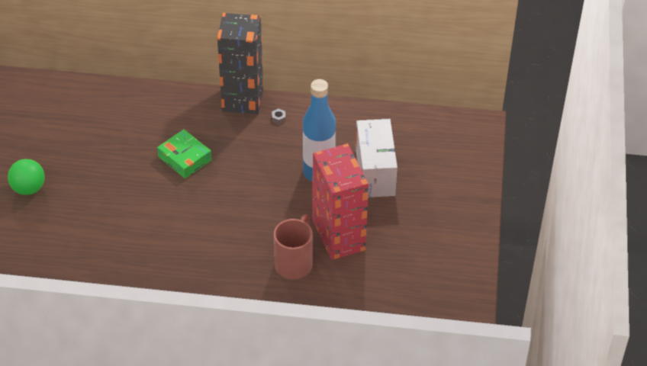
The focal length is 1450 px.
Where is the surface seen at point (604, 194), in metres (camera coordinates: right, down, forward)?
(0.400, 0.017, 2.060)

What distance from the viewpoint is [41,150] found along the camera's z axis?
2.787 meters

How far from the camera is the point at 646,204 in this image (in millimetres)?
3741

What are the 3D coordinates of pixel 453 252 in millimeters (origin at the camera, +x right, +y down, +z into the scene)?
(236, 125, 2632)

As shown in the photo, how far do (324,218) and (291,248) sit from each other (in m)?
0.097

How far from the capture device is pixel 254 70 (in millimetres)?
2761

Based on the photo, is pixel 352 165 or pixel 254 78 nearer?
pixel 352 165

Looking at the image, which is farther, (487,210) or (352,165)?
(487,210)

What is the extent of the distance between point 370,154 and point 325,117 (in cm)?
11.9

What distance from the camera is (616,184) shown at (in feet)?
6.548

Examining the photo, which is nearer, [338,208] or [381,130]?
[338,208]

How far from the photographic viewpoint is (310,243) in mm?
2540

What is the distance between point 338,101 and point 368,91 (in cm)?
42.6

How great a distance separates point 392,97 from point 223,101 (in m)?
0.584

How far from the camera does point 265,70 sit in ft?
10.770

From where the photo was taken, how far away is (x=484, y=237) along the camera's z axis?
265.4cm

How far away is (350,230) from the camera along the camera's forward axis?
101.30 inches

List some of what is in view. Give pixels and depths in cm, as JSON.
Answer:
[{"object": "ball", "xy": [26, 177], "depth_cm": 266.6}, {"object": "box", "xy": [240, 62], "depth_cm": 274.9}]
